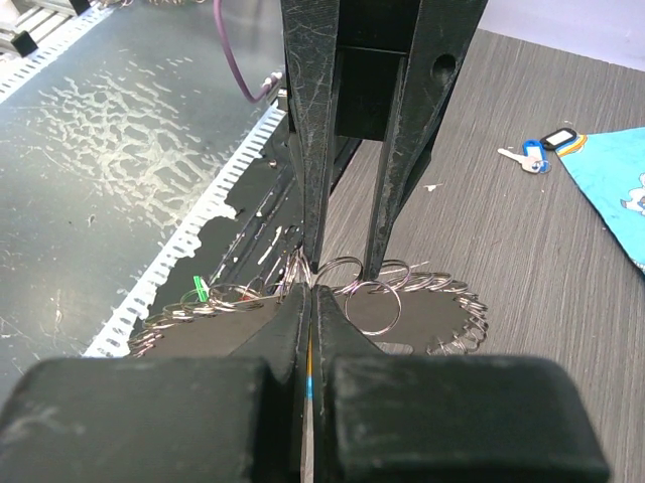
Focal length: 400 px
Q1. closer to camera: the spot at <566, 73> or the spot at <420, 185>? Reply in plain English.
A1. Comparing how far the spot at <566, 73> and the spot at <420, 185> are from the camera, the nearer is the spot at <420, 185>.

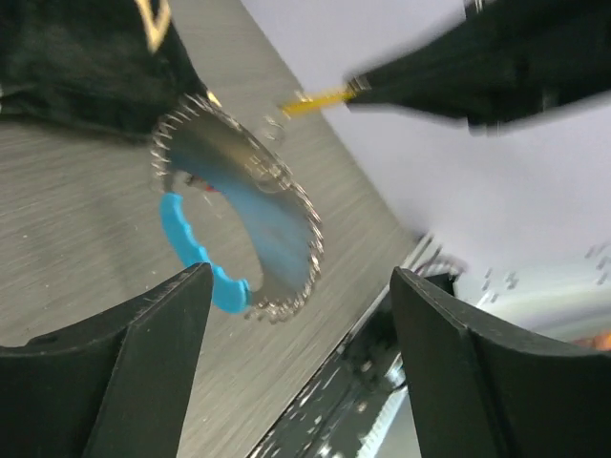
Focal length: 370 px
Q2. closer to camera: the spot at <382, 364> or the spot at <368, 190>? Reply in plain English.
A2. Comparing how far the spot at <382, 364> and the spot at <368, 190> are from the camera, the nearer is the spot at <382, 364>.

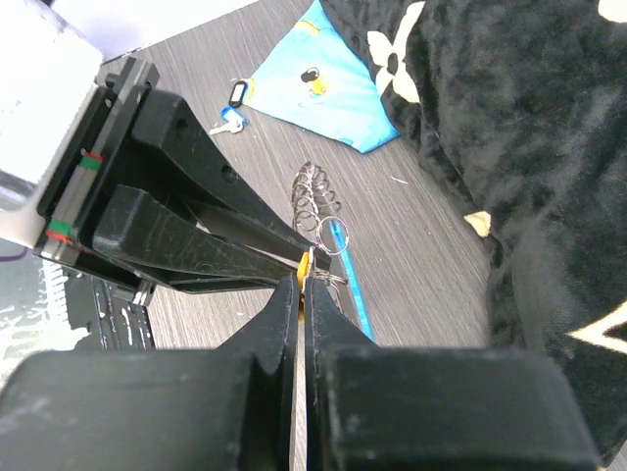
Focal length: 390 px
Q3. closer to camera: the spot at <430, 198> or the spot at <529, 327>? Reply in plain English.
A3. Comparing how far the spot at <430, 198> and the spot at <529, 327> are from the camera, the nearer is the spot at <529, 327>.

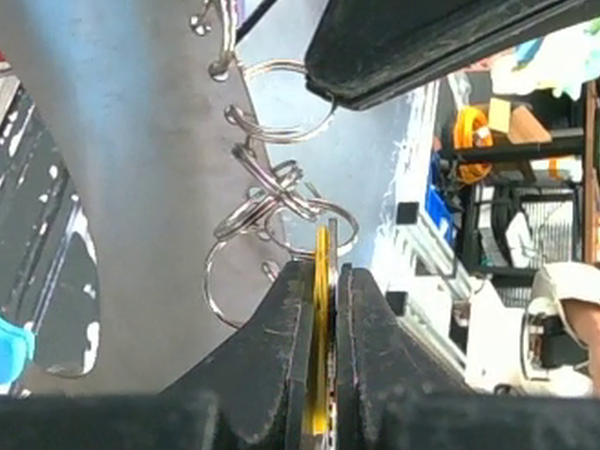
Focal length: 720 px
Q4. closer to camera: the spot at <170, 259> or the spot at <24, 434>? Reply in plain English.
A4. Comparing how far the spot at <170, 259> and the spot at <24, 434> are from the camera, the nearer is the spot at <24, 434>.

